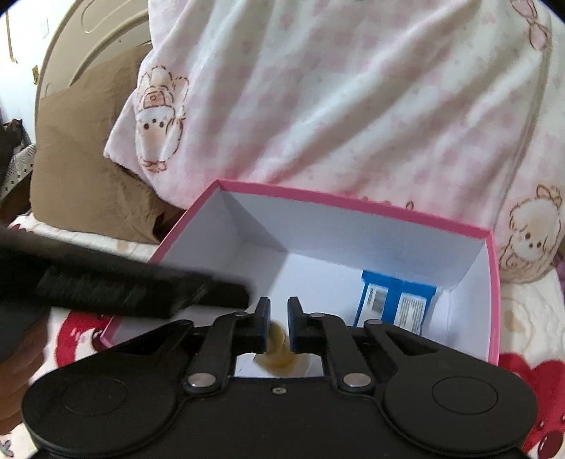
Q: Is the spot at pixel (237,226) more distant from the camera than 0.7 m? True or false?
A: False
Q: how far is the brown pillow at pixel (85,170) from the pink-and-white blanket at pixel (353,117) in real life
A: 0.444 m
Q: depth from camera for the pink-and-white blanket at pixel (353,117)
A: 0.224 m
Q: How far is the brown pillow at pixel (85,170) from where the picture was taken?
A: 0.365 m
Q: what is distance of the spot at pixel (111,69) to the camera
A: 0.307 m
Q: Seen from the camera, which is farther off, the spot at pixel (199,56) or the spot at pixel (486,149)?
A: The spot at pixel (199,56)
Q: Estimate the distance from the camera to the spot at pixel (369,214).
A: 0.226 m
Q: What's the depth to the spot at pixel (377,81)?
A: 0.196 m
